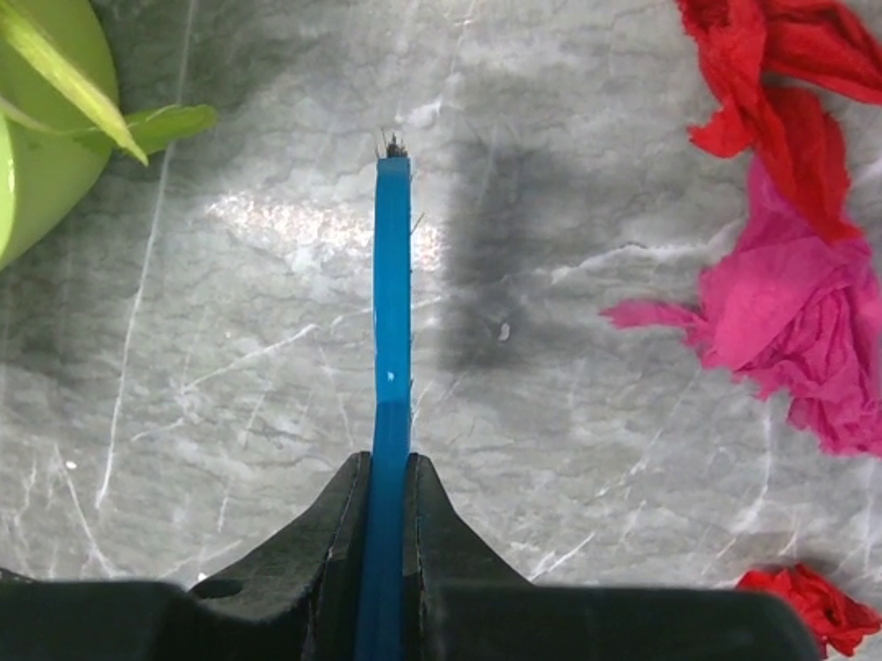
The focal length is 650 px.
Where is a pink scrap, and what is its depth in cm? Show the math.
Location: (787, 318)
Edge pixels: (759, 385), (866, 242)
Span in pixels = √((866 - 759)² + (385 - 242)²) = 179 px
Actual span ≈ 5.4 cm
Depth = focal length × actual span / span in pixels = 650 × 5.4 / 179 = 19.6 cm
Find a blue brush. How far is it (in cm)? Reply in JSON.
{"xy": [380, 614], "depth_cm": 3.9}
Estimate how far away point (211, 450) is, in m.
0.339
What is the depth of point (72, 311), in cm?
32.6
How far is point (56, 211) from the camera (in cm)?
23.7
